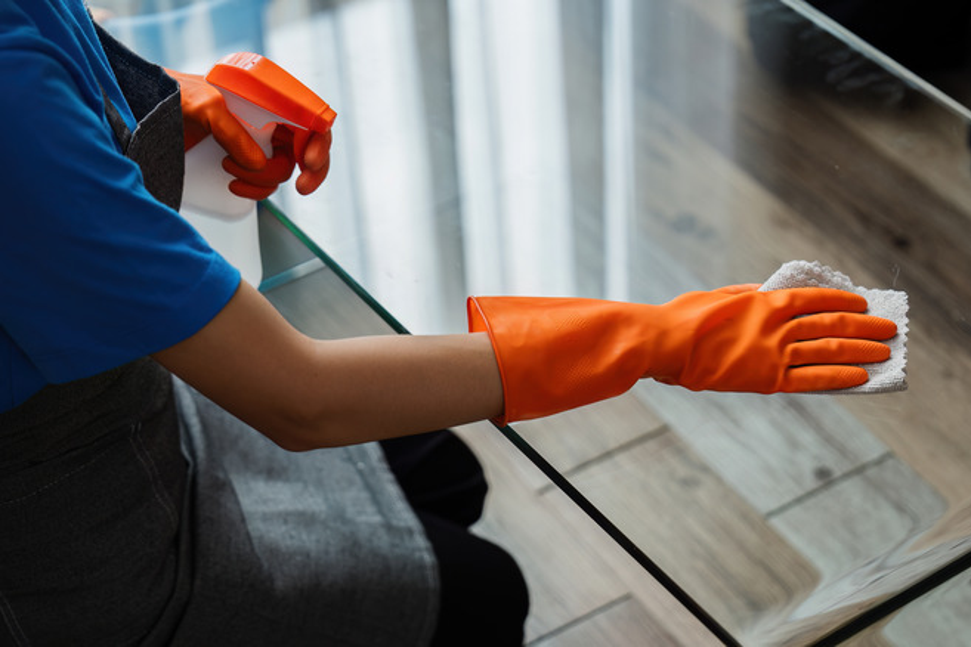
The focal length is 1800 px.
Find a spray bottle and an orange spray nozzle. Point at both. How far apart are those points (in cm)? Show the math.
Spray bottle: pixel (260, 120), depth ≈ 138.7 cm
Orange spray nozzle: pixel (272, 90), depth ≈ 137.1 cm
Gap across the image ≈ 2.4 cm
Depth gap = 138.7 - 137.1 = 1.6 cm
Total distance = √(gap across the image² + depth gap²) = √(2.4² + 1.6²) = 2.9 cm
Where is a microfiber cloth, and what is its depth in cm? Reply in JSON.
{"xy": [877, 307], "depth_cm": 132.7}
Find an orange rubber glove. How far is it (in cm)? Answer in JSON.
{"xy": [676, 343], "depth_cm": 127.1}
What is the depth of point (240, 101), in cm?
137.5
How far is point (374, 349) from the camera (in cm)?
118.6
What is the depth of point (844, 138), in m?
1.564
